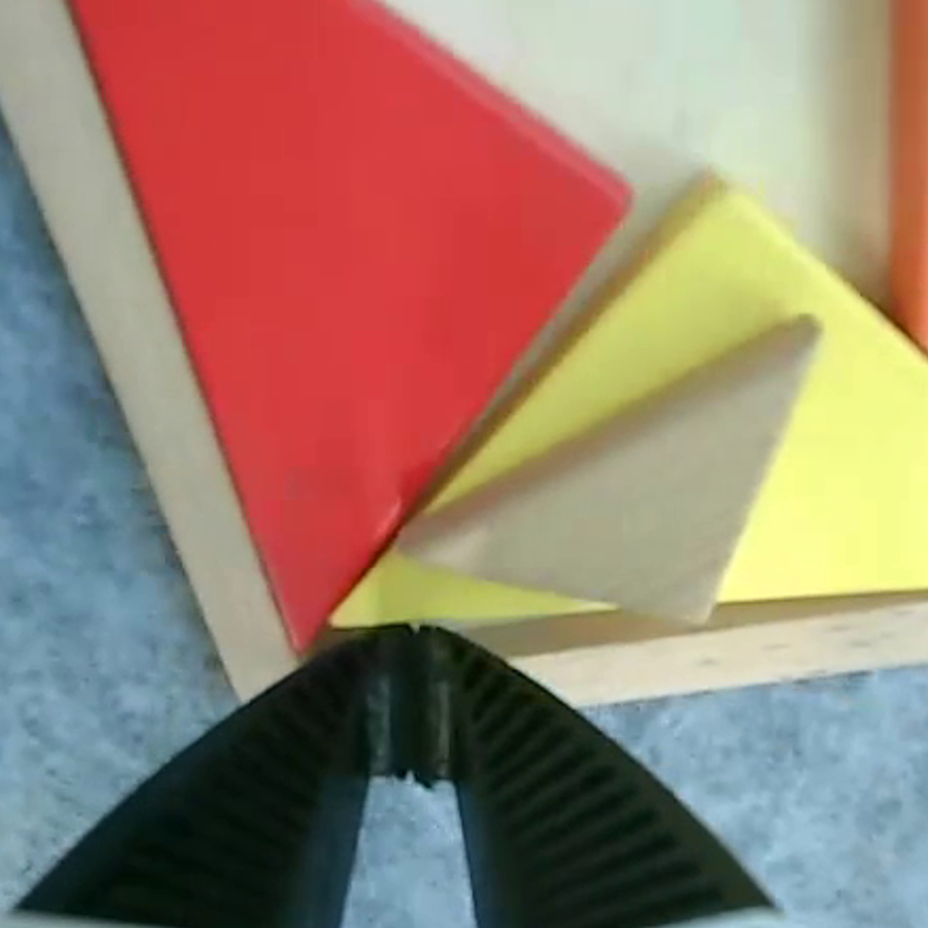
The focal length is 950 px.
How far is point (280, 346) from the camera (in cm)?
10.2
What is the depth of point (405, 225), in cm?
9.6
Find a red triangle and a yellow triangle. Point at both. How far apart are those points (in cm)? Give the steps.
Red triangle: at (371, 227), depth ≈ 9.6 cm
Yellow triangle: at (899, 488), depth ≈ 10.6 cm
Offset in the image plane ≈ 6.3 cm
Depth offset = 10.6 − 9.6 = 1.0 cm
Total distance = √(offset in the image plane² + depth offset²) = √(6.3² + 1.0²) = 6.4 cm
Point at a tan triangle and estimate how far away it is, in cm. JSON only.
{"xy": [626, 518], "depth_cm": 10.6}
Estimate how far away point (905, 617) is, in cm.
11.4
